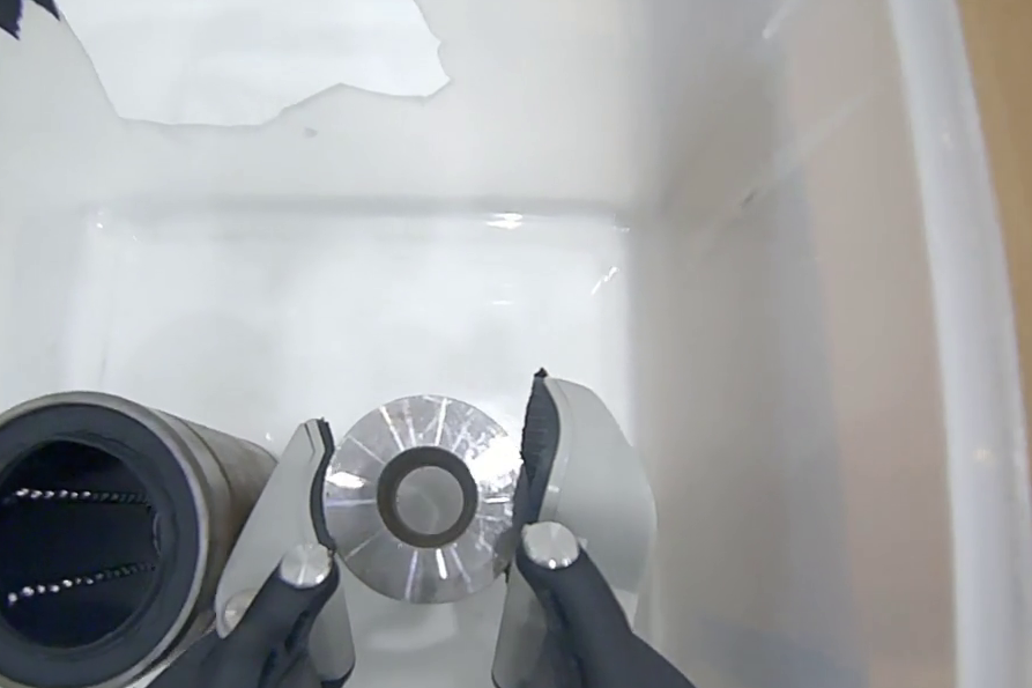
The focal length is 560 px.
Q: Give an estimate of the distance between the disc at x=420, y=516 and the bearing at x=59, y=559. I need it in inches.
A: About 2.8in, straight-line.
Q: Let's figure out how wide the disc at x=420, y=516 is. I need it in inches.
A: roughly 1.5in
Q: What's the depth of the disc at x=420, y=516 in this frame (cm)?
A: The disc at x=420, y=516 sits about 11.1cm away.
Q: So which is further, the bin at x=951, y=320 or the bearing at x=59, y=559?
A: The bearing is the farther one.
